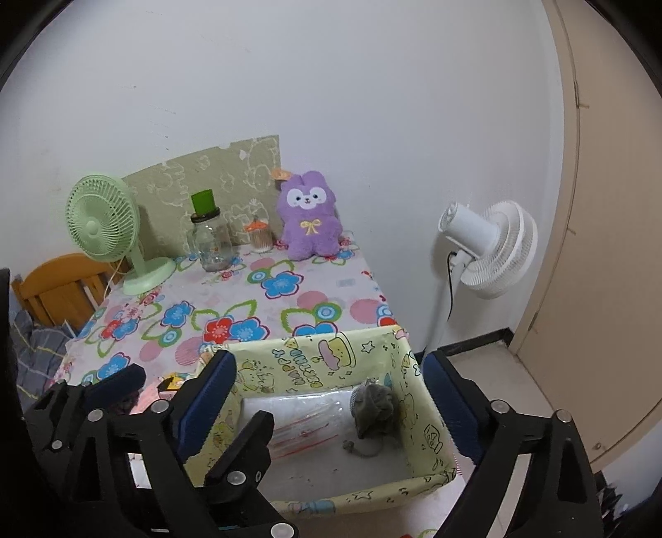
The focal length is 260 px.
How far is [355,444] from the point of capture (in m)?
0.216

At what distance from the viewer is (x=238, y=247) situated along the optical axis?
0.664 metres

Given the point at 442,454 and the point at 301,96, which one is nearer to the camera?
the point at 442,454

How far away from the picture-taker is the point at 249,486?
62 millimetres

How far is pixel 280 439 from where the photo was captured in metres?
0.224

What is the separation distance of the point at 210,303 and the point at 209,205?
0.216m

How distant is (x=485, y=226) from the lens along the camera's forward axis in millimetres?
554

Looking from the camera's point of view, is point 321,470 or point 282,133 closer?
point 321,470

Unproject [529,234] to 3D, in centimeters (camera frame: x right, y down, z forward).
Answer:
(48.1, -11.7, 46.4)

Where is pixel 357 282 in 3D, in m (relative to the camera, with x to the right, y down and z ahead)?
(0.053, -0.002, 0.478)

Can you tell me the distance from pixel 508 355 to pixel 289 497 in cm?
138.6

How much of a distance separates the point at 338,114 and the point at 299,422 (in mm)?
642

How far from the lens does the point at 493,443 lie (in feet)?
0.165

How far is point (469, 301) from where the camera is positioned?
0.962m

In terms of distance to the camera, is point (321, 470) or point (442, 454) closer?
point (442, 454)

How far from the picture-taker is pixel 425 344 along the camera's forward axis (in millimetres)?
1031

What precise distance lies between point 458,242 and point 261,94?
2.050 feet
